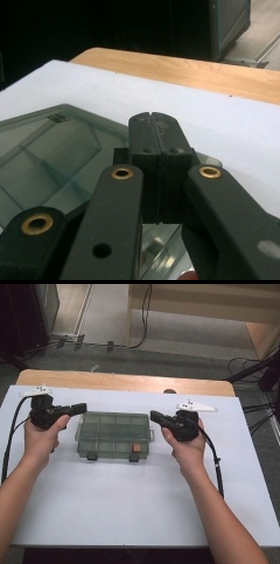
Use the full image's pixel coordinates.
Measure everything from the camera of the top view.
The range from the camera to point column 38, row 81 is 47.6cm.
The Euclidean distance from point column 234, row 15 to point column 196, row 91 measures 162.3cm.
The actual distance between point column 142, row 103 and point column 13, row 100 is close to 24.6cm.
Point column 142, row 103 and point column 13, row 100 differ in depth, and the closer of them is point column 142, row 103.
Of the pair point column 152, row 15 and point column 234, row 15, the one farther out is point column 234, row 15.
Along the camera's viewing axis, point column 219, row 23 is 148.2cm out.
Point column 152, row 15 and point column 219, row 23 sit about 45.2cm from each other.
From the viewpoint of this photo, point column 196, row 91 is 33.3cm away.
